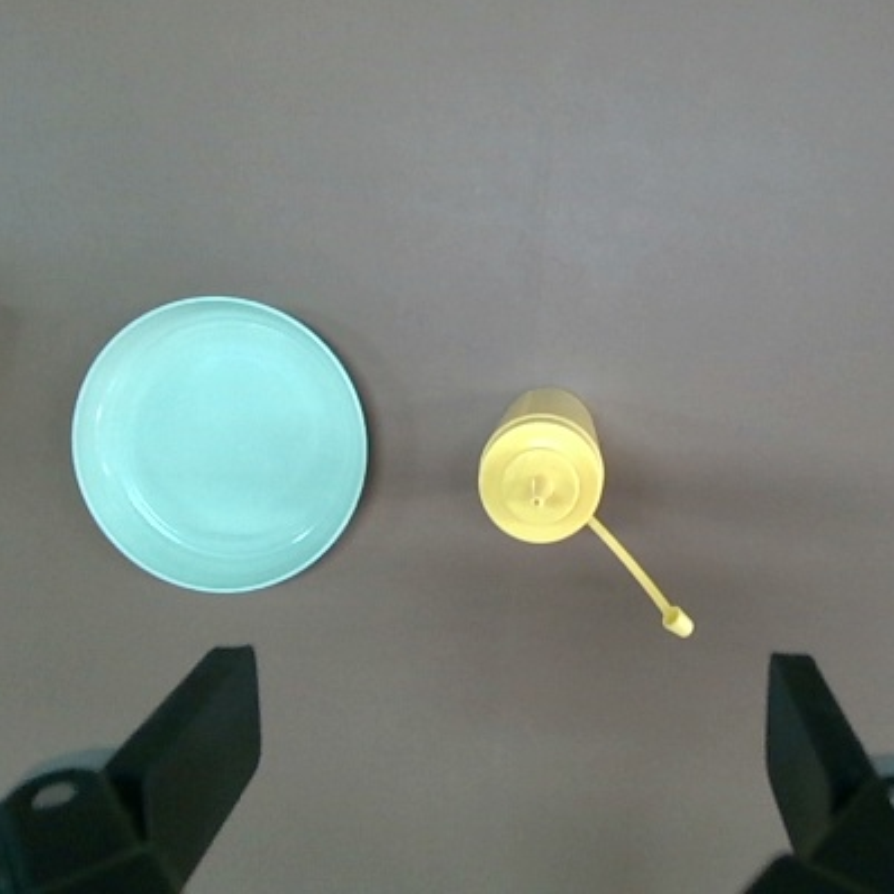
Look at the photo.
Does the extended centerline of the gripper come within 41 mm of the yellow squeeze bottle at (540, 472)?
yes
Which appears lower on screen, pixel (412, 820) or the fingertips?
pixel (412, 820)
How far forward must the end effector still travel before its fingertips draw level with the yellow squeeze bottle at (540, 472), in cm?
25.9 cm
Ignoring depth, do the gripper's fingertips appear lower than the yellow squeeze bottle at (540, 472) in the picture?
yes
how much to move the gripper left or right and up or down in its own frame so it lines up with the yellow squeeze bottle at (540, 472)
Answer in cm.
0.5 cm to the left; 2.6 cm down
